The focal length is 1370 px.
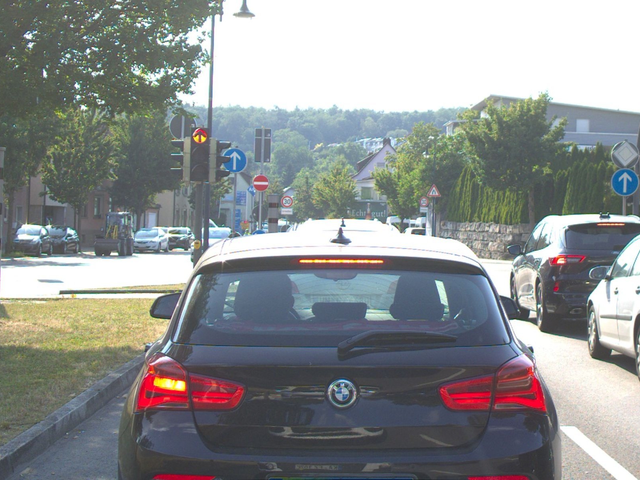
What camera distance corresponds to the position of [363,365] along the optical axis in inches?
192

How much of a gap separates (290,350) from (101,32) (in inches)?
494

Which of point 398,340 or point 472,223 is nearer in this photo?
point 398,340

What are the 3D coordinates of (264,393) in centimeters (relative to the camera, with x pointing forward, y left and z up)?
(496, 20, -55)

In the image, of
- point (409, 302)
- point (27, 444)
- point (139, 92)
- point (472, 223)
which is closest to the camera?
point (409, 302)

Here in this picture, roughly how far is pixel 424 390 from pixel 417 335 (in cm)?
50

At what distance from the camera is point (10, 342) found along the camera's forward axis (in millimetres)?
15335

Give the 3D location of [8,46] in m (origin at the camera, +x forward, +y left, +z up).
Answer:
(15.60, 3.54, 2.18)

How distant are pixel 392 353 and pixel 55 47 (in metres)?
11.2

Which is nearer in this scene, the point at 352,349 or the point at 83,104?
the point at 352,349

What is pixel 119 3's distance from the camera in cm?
1581

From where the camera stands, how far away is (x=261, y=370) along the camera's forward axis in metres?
4.79

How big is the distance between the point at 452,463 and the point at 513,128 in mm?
57415

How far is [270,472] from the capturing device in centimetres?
491

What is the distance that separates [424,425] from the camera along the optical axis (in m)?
4.87

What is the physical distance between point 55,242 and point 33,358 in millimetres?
53861

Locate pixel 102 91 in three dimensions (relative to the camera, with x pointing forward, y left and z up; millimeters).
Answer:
(16900, 2673, 1811)

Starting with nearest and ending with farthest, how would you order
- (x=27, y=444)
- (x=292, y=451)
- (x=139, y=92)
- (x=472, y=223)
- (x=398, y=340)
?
1. (x=292, y=451)
2. (x=398, y=340)
3. (x=27, y=444)
4. (x=139, y=92)
5. (x=472, y=223)

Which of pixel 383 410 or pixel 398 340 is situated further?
pixel 398 340

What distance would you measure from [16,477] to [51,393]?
122 inches

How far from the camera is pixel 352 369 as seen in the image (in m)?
4.93

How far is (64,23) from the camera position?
15230 mm

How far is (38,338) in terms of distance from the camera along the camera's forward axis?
1615cm
